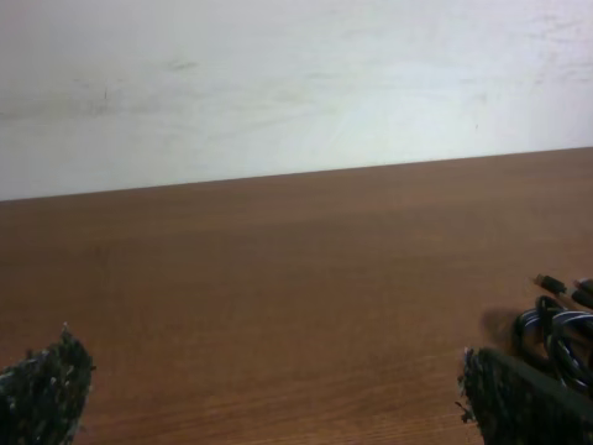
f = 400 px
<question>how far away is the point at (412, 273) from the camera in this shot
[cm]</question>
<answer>Maybe 40.3 centimetres.</answer>
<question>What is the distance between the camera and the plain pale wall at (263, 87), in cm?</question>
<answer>I'd estimate 57.1 centimetres.</answer>
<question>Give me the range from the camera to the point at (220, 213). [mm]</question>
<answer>The point at (220, 213) sits about 524 millimetres away.</answer>
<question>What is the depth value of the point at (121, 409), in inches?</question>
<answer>Somewhere near 10.9 inches.</answer>
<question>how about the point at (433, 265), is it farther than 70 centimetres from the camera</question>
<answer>no</answer>
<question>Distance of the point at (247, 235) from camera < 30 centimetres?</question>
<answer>no</answer>
